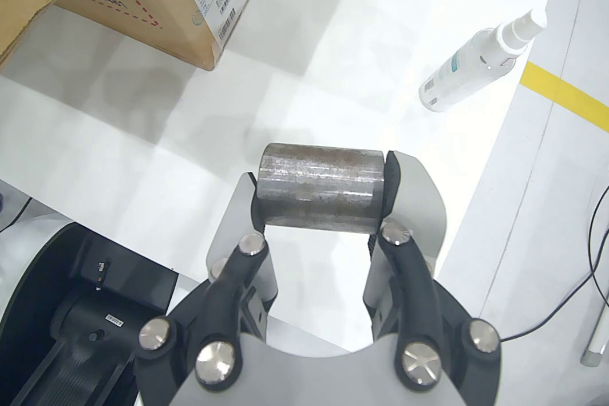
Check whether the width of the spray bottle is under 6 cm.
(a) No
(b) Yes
b
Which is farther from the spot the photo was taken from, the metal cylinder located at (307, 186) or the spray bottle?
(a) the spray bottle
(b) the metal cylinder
a
